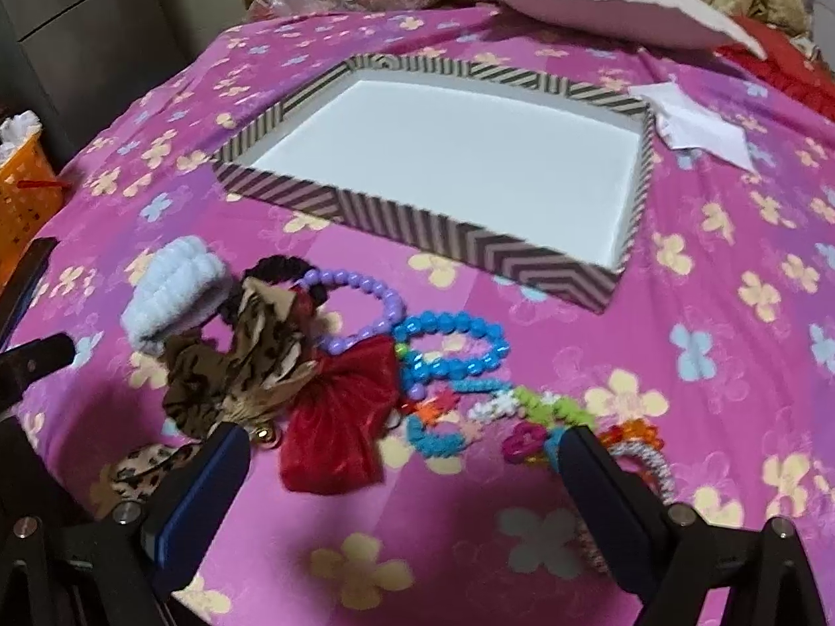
* **true width of the red bow located at (328, 455):** 4.5 centimeters
* **direct distance the pillow located at (615, 3)–the red bow located at (328, 455):** 59.4 centimeters
